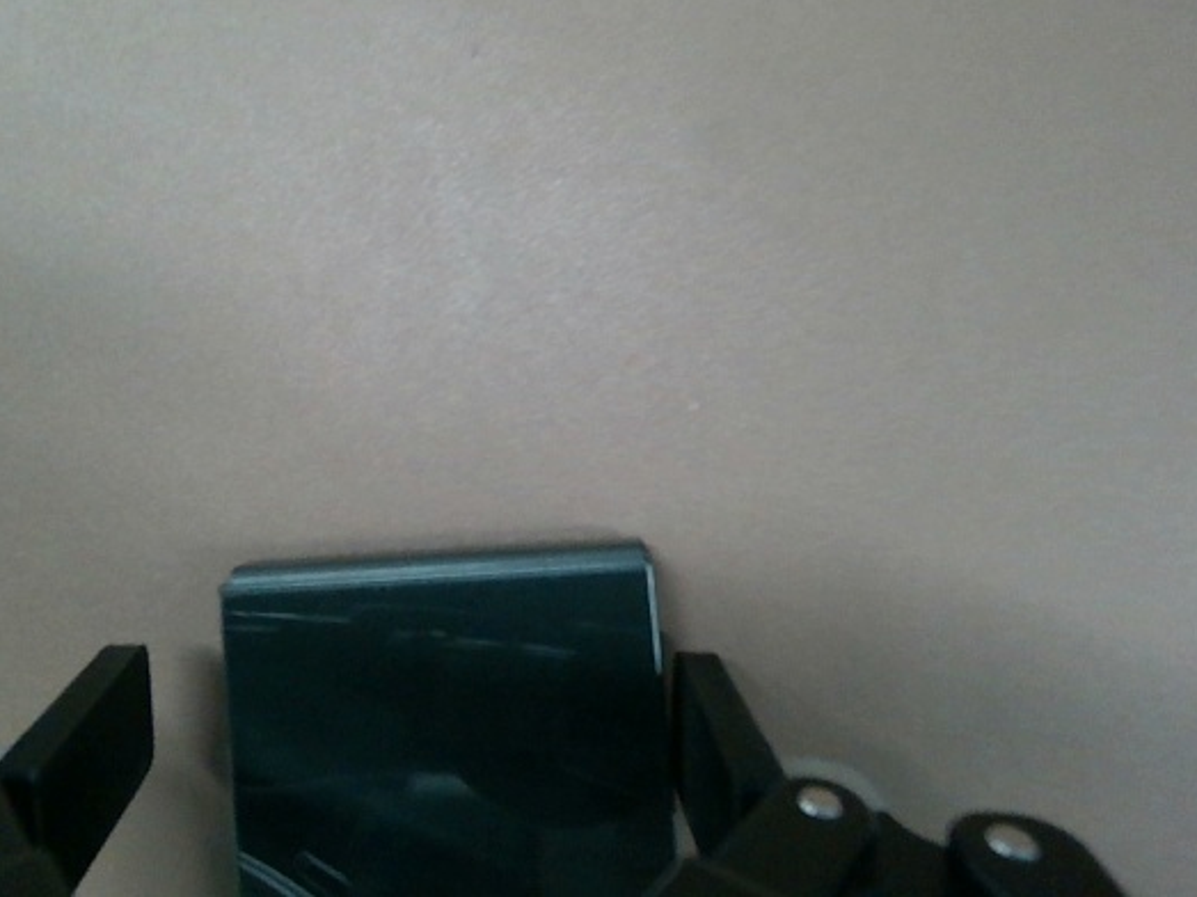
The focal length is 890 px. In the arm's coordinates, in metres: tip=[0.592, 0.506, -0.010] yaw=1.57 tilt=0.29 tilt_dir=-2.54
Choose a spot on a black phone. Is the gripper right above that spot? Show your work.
Black phone: pixel (438, 715)
Going straight down, the gripper lands at: (419, 673)
Gap right in the picture ≈ 0.007 m
Gap up in the picture ≈ -0.003 m
Picture right, in the arm's axes = (cos(yaw), sin(yaw)) = (cos(1.57), sin(1.57)) = (0.001, 1.000)
Picture up, in the arm's axes = (-sin(yaw), cos(yaw)) = (-1.000, 0.001)
Move = gap right * picture right + gap up * picture up = 0.007 * (0.001, 1.000) + (-0.003) * (-1.000, 0.001) = (0.003, 0.007) m
New position = tip + move = (0.592, 0.506) + (0.003, 0.007) = (0.595, 0.513) m
Length of the move = sqrt(0.003^2 + 0.007^2) = 0.008 m
Lined up (within 0.02 m)? 0.008 < 0.02, so yes
